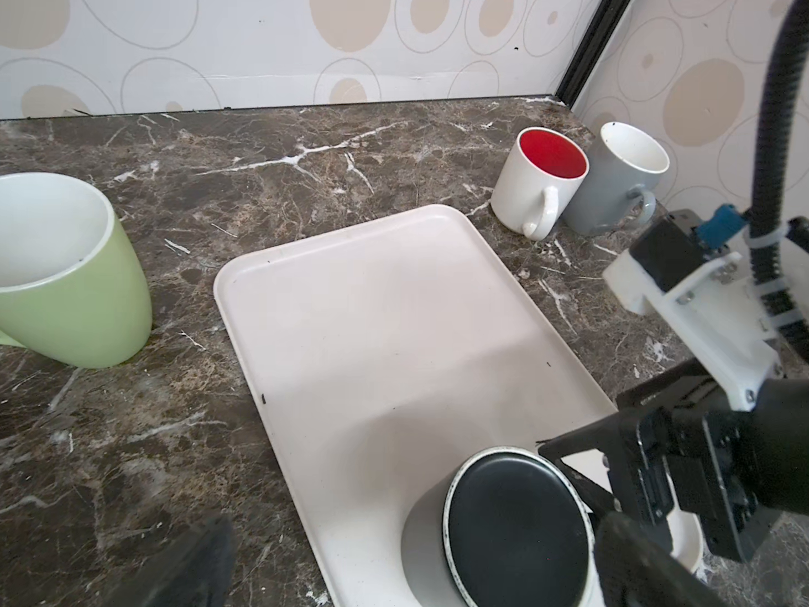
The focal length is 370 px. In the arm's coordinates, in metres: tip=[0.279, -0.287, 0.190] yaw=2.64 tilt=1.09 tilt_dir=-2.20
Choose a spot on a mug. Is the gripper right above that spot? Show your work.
Mug: at (516, 545)
Going straight down, the gripper lands at: (345, 580)
Offset right in the picture ≈ 0.073 m
Offset up in the picture ≈ 0.009 m
Picture right, in the arm's axes = (cos(yaw), sin(yaw)) = (cos(2.64), sin(2.64)) = (-0.877, 0.481)
Picture up, in the arm's axes = (-sin(yaw), cos(yaw)) = (-0.481, -0.877)
Move = offset right × picture right + offset up × picture up = 0.073 × (-0.877, 0.481) + 0.009 × (-0.481, -0.877) = (-0.068, 0.027) m
Target = tip + move = (0.279, -0.287) + (-0.068, 0.027) = (0.211, -0.260) m
Distance to move = √((-0.068)² + 0.027²) = 0.073 m
Lined up (within 0.02 m)? 0.073 ≥ 0.02, so no
